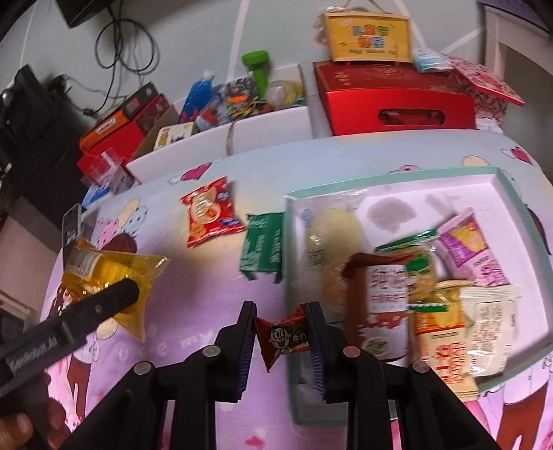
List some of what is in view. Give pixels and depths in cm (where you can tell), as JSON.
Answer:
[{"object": "red packet", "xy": [210, 211], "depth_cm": 27.0}, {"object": "red box", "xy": [394, 98], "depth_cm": 34.6}, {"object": "yellow gift carton", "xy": [368, 34]}, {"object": "white packet", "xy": [496, 320]}, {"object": "orange packet", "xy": [440, 343], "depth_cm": 11.9}, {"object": "small red candy", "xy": [283, 337], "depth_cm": 11.0}]

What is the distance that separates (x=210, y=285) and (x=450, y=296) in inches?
9.45

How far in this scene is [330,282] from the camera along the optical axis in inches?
6.99

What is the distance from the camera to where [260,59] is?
0.481 metres

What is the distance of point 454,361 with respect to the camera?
0.103 metres

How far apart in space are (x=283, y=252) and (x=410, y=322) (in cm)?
13.3

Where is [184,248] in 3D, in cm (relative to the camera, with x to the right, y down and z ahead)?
(-12.3, 3.0, 29.1)

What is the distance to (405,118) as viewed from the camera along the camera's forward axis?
1.192 ft

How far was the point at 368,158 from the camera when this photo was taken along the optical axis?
0.303 metres

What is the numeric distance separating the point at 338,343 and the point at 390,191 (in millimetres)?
219

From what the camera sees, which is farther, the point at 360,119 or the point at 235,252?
the point at 360,119

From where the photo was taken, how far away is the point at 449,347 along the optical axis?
0.112 metres

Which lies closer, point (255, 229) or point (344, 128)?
point (255, 229)

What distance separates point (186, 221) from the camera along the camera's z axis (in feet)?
1.046

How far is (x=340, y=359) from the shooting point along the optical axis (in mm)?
70

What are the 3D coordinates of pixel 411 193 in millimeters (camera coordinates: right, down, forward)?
(161, -41, 243)

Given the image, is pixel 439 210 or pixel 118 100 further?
pixel 118 100

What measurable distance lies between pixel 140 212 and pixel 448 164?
0.509 m
